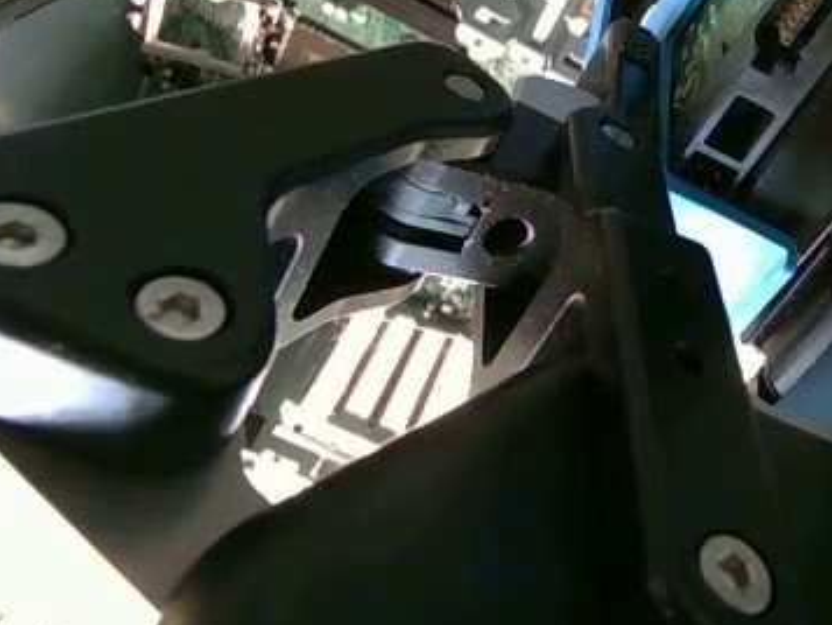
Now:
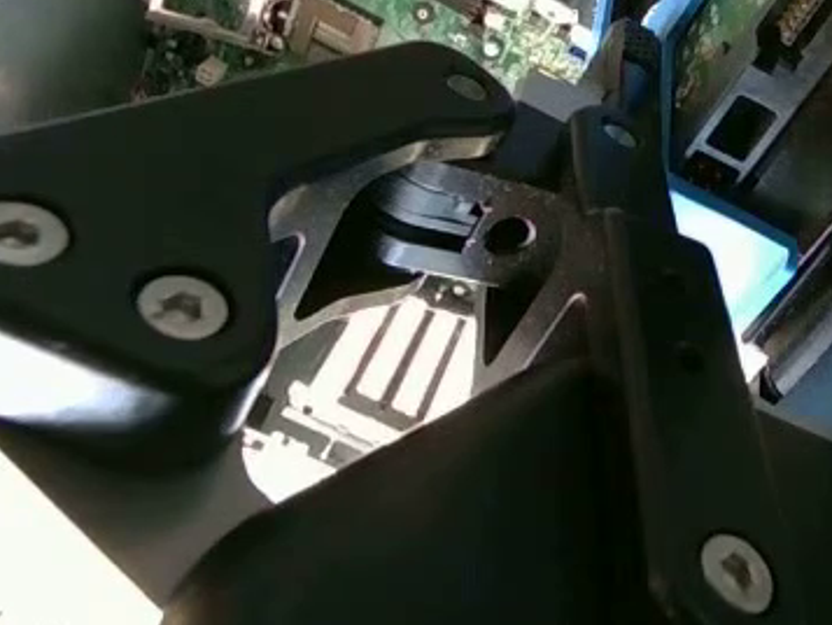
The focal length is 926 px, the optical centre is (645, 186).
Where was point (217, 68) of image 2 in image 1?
hidden
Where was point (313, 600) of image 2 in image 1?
on the gripper
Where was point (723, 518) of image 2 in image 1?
on the gripper
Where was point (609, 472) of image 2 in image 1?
on the gripper
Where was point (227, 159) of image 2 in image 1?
on the gripper
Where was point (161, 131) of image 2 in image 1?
on the gripper
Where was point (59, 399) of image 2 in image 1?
on the gripper
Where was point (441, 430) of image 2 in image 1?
on the gripper
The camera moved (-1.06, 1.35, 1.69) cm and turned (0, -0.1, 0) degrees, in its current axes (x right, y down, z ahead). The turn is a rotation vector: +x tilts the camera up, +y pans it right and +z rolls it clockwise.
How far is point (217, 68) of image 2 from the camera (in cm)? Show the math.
Same point in image 1: hidden, so can't triangulate
Estimated depth: about 50.2 cm
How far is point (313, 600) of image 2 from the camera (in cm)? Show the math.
Same point in image 1: it moves with the camera, so can't triangulate
Estimated depth: about 5.7 cm
